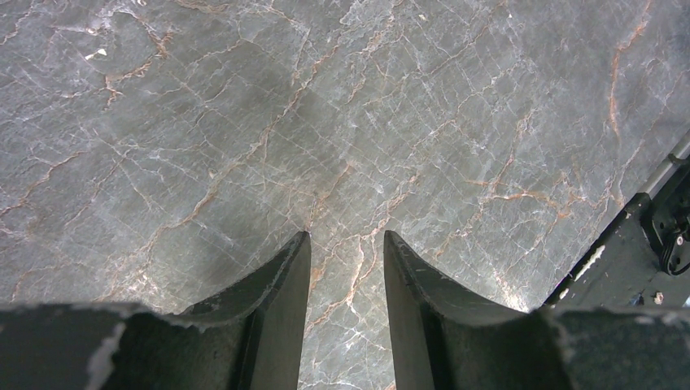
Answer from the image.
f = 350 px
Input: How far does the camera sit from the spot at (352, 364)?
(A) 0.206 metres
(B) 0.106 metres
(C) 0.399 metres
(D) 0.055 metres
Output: A
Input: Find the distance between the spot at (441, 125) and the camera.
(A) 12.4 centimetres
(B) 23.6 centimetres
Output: B
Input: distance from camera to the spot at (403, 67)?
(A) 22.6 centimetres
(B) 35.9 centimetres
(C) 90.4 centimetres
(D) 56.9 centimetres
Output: A
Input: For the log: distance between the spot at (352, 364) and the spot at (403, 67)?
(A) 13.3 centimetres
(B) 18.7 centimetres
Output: B
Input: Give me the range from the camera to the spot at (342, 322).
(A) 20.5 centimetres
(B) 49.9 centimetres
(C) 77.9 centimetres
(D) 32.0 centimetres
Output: A
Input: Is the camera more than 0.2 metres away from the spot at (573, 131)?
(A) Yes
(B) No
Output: A
